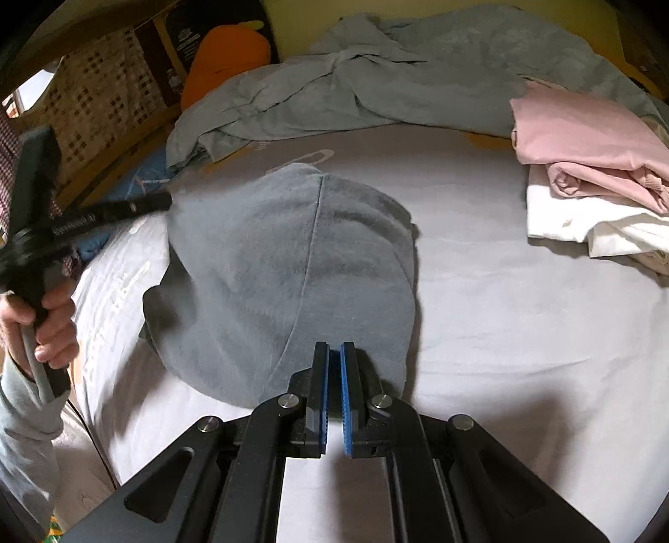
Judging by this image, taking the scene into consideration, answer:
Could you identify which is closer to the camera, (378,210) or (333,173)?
(378,210)

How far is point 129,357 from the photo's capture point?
21.4cm

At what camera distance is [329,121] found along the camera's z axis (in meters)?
0.487

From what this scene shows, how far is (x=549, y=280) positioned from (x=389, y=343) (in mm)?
131

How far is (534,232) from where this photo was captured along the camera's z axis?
0.515 feet

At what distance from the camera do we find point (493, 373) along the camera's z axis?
11.7 cm

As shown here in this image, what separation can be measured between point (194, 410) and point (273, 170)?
395mm

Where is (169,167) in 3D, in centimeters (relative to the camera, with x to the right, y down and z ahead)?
(-54.6, -35.1, 69.3)

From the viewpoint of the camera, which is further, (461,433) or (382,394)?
(382,394)

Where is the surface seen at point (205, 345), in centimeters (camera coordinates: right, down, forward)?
(-8.7, 4.9, 15.7)

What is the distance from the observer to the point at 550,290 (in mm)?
136

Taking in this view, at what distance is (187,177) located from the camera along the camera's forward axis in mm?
611

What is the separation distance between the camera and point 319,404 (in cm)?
7.5

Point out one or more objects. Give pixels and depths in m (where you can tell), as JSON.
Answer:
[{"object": "orange plush", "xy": [229, 54]}, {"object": "grey garment", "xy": [291, 259], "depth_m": 0.139}, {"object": "pale bed sheet", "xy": [505, 313], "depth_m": 0.138}, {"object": "rumpled blue-grey blanket", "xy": [419, 71], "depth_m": 0.362}]

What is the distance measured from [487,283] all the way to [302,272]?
12.4 centimetres

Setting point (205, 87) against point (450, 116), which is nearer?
point (450, 116)

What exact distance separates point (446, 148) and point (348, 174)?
0.480 ft

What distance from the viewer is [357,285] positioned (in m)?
0.142
